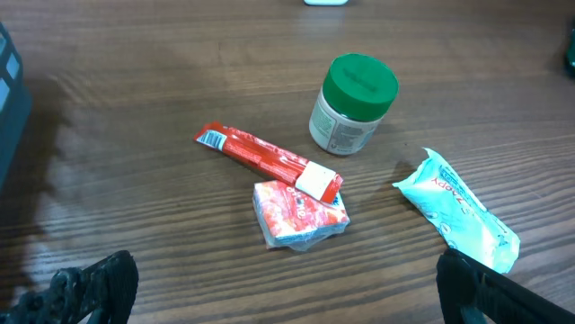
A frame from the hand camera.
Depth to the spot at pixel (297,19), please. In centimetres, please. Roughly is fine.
45 cm
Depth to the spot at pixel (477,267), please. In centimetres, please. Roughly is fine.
8 cm
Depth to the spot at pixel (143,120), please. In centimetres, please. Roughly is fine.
30 cm
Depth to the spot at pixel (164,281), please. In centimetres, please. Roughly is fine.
22 cm
